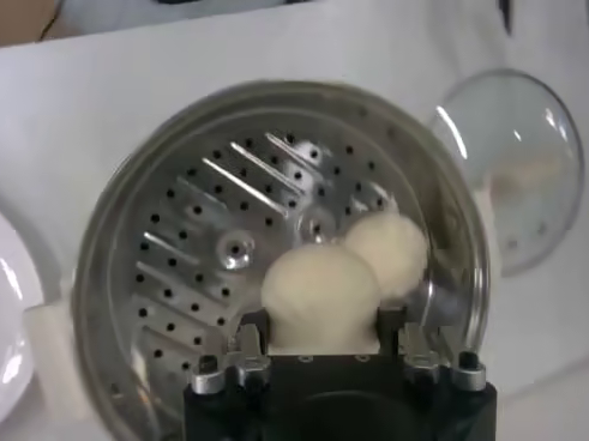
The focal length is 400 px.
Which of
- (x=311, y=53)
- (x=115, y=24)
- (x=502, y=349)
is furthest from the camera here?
(x=115, y=24)

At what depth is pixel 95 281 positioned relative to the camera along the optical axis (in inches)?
10.68

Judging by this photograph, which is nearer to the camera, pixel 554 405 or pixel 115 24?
pixel 554 405

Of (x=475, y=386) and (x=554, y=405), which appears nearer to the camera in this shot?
(x=475, y=386)

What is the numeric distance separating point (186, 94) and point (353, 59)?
0.211m

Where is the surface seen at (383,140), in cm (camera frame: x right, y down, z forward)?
(7.5, -6.7, 33.4)

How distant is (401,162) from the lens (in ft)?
1.137

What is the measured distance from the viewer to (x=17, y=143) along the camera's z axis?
1.362 feet

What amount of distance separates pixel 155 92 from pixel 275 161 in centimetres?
20.4

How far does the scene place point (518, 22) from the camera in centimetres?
56.1

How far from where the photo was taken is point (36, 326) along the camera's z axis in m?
0.251

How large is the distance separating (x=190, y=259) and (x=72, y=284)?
0.311 ft

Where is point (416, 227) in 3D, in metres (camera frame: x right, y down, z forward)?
(0.105, 0.006, 0.335)

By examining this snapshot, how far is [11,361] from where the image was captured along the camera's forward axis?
40.7cm

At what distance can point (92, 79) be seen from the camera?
1.413ft

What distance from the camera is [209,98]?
0.820 feet

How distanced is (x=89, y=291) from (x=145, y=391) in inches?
4.27
